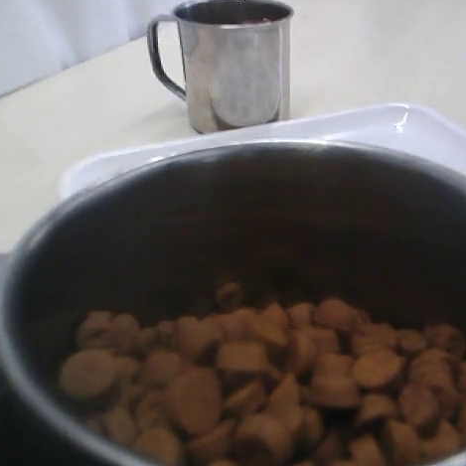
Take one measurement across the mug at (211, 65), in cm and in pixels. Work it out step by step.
Physical size ≈ 10.1 cm
Edge pixels: (155, 74), (289, 53)
Size in the image = √((289 - 155)² + (74 - 53)²) = 136 px
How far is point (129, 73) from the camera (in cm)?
47.4
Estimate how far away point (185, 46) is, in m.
0.318
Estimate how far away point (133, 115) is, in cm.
39.2
